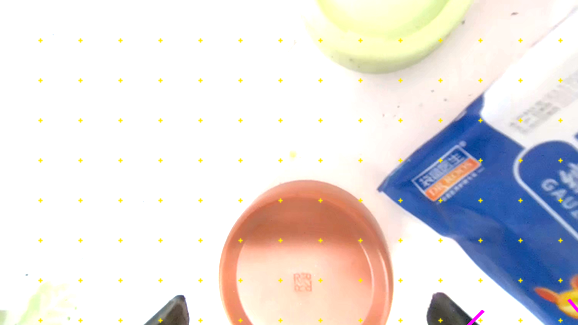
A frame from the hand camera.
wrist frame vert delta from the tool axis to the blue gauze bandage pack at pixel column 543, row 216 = Up: 0.029m
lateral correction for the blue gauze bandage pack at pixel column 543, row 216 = Right
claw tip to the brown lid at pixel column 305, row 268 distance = 0.024m
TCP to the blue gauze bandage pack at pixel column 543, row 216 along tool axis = 0.012m
